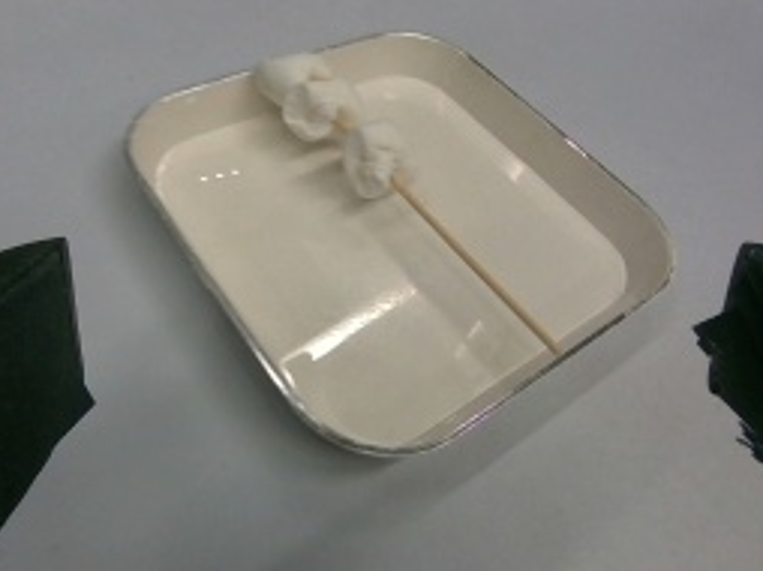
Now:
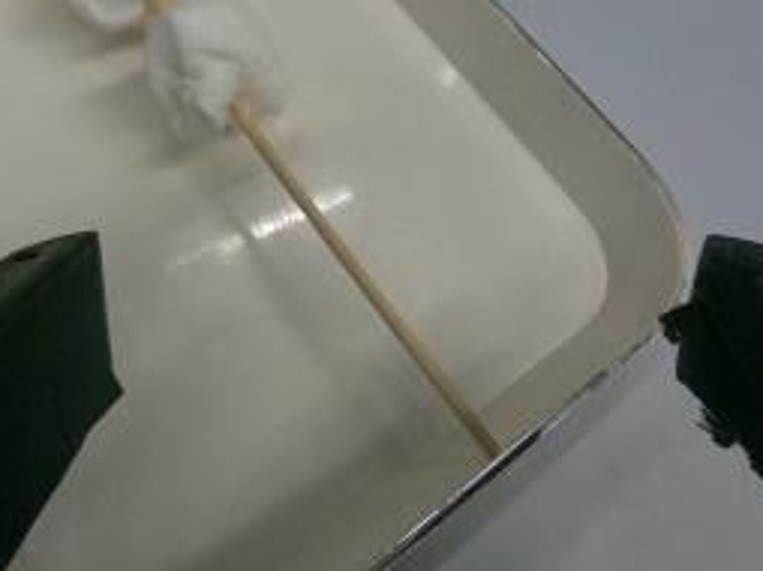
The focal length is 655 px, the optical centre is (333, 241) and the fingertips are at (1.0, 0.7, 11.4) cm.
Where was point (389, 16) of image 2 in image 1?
[467, 124]
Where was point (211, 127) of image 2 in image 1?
[382, 188]
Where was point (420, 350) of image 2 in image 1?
[513, 302]
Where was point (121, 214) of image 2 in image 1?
[327, 243]
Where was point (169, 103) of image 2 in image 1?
[355, 177]
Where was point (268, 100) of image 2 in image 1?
[409, 173]
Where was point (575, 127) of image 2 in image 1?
[596, 184]
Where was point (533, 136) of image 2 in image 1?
[569, 192]
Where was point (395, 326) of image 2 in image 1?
[495, 288]
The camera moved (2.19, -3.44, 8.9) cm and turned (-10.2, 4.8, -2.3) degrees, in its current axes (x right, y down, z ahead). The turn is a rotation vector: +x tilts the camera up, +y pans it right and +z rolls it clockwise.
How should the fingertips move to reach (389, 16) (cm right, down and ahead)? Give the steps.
In image 1: (467, 124)
Lens distortion: small
Without the rotation = (467, 124) rotated by (10.2, -4.8, 2.3) degrees = (423, 6)
Parallax in x = 423 − 389 = 34 px
Pixels from centre = 423 − 333 = 90 px
Depth = (focal length × move right − pixels from centre × move ahead) ÷ parallax = (655 × 2.19 − 90 × 8.9) ÷ 34 = (1434.45 − 801) ÷ 34 = 633.45 ÷ 34 = 18.6 cm
Right of the camera = (x − centre x) × depth ÷ focal length = (389 − 333) × 18.6 ÷ 655 = 1.6 cm
Down from the camera = (y − centre y) × depth ÷ focal length = (16 − 241) × 18.6 ÷ 655 = -6.4 cm
Offset = (right, down, depth) − fingertips = (1.6, -6.4, 18.6) − (1.0, 0.7, 11.4) = (0.6, -7.1, 7.2) cm
Between the fingers? no
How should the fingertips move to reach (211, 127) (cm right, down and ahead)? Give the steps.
In image 1: (382, 188)
Lens distortion: small
Without the rotation = (382, 188) rotated by (10.2, -4.8, 2.3) degrees = (332, 69)
Parallax in x = 332 − 211 = 121 px
Pixels from centre = 332 − 333 = -1 px
Depth = (focal length × move right − pixels from centre × move ahead) ÷ parallax = (655 × 2.19 − (-1) × 8.9) ÷ 121 = (1434.45 − (-8.9)) ÷ 121 = 1443.35 ÷ 121 = 11.9 cm
Right of the camera = (x − centre x) × depth ÷ focal length = (211 − 333) × 11.9 ÷ 655 = -2.2 cm
Down from the camera = (y − centre y) × depth ÷ focal length = (127 − 241) × 11.9 ÷ 655 = -2.1 cm
Offset = (right, down, depth) − fingertips = (-2.2, -2.1, 11.9) − (1.0, 0.7, 11.4) = (-3.2, -2.8, 0.5) cm
Between the fingers? no
